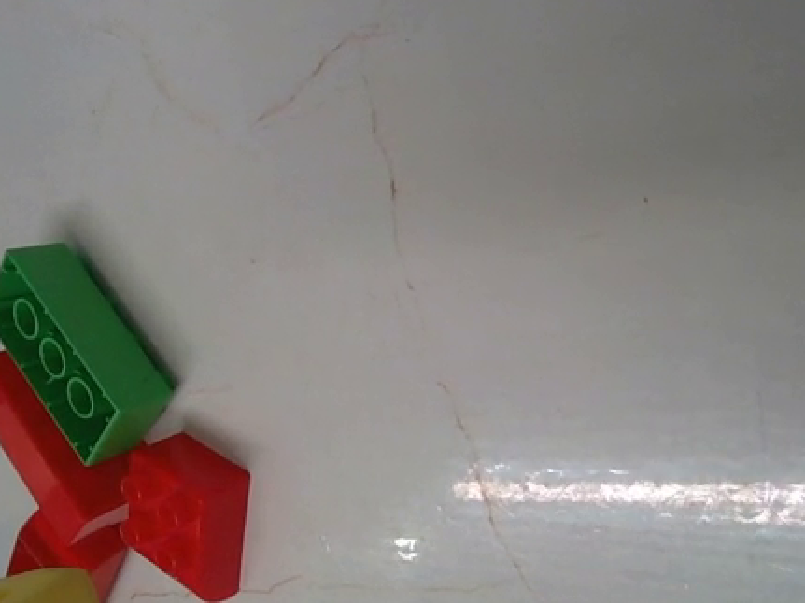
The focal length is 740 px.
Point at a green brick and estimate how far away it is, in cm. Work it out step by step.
Pixel: (103, 391)
Edge pixels: (7, 251), (139, 439)
Size in pixels = √((139 − 7)² + (439 − 251)²) = 230 px
Actual size ≈ 6.9 cm
Distance = focal length × actual size ÷ size in pixels = 740 × 6.9 ÷ 230 = 22.2 cm
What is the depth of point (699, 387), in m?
0.14
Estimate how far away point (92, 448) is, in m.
0.22
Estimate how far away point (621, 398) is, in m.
0.15
